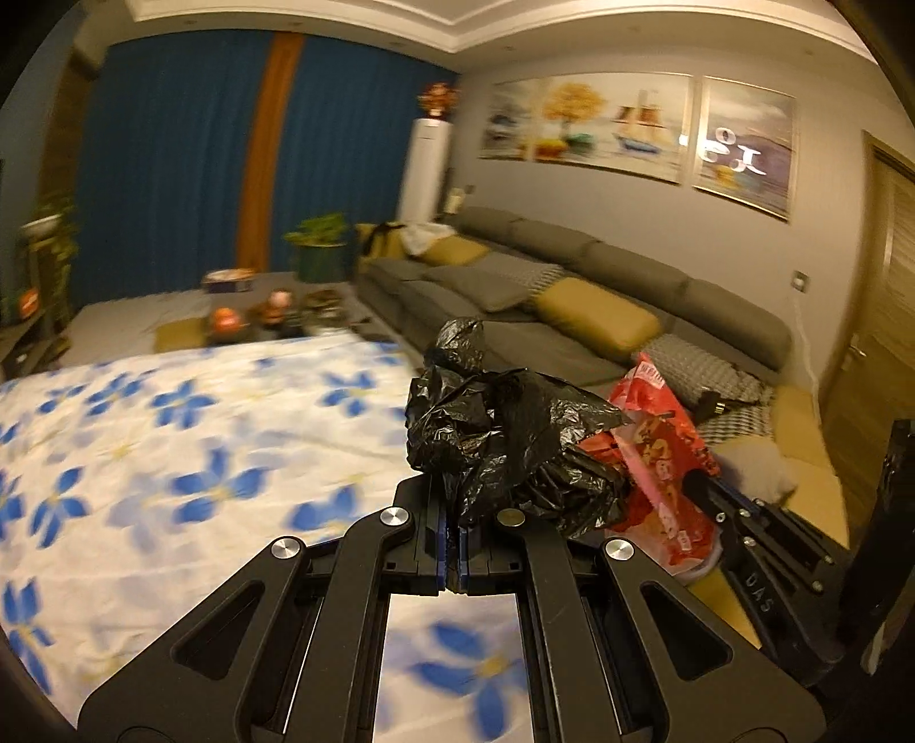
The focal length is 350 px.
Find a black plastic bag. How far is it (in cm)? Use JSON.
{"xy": [500, 437], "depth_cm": 9.8}
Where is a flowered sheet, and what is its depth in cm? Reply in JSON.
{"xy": [274, 419], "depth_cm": 35.1}
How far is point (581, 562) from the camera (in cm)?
7.1
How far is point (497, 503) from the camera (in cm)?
8.7
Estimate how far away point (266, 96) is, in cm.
190.2
